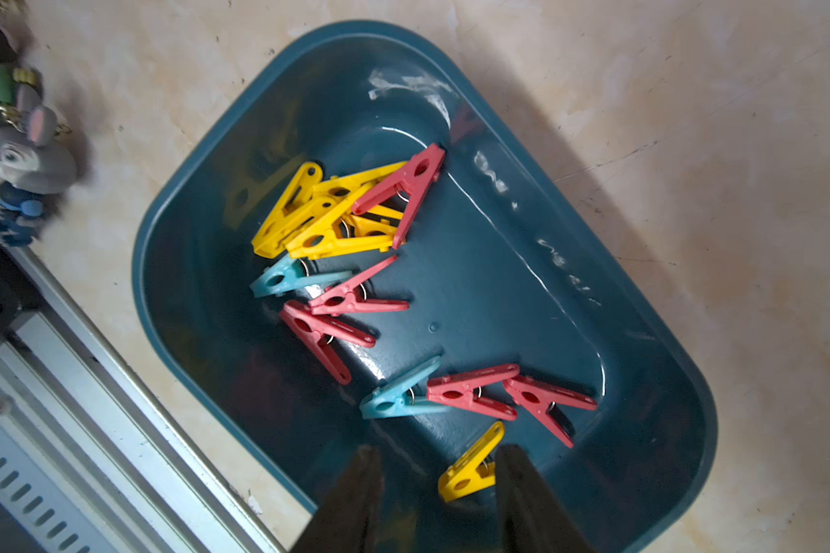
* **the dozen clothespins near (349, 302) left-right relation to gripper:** Left
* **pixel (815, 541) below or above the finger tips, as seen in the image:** Below
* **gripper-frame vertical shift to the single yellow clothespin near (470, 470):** Down: 3.8 inches
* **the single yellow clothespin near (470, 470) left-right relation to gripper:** Right
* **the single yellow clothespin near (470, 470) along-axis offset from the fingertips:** 2.8 inches
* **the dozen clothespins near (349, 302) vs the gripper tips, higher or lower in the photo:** Higher
